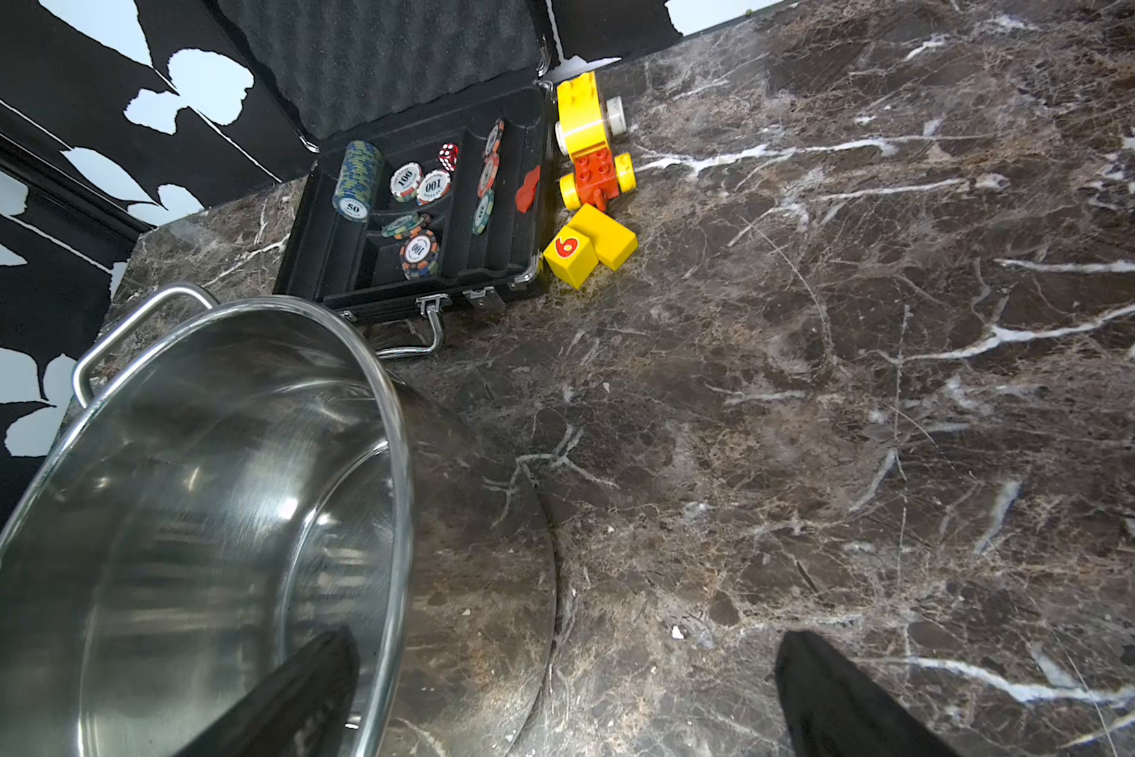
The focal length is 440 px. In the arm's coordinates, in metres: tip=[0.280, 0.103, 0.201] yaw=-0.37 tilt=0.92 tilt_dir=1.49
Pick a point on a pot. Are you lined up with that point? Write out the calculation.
Pot: pixel (258, 500)
Going straight down, the gripper lands at: (676, 618)
Gap right in the picture: about -0.283 m
Gap up in the picture: about 0.069 m
Picture right, in the arm's axes = (cos(yaw), sin(yaw)) = (cos(-0.37), sin(-0.37)) = (0.932, -0.362)
Picture up, in the arm's axes = (-sin(yaw), cos(yaw)) = (0.362, 0.932)
Move = gap right * picture right + gap up * picture up = -0.283 * (0.932, -0.362) + 0.069 * (0.362, 0.932) = (-0.239, 0.167) m
New position = tip + move = (0.280, 0.103) + (-0.239, 0.167) = (0.041, 0.270) m
Length of the move = sqrt((-0.239)^2 + 0.167^2) = 0.292 m
Lined up (within 0.02 m)? 0.292 >= 0.02, so no
